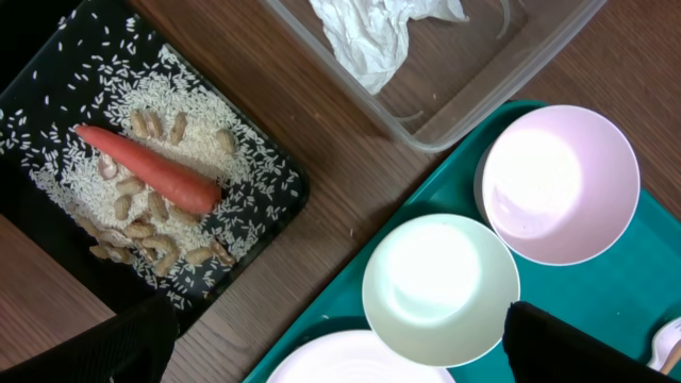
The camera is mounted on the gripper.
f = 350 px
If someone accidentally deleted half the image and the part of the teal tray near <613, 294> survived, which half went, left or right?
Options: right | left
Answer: left
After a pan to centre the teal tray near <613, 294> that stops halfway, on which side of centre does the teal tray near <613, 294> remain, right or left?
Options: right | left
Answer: right
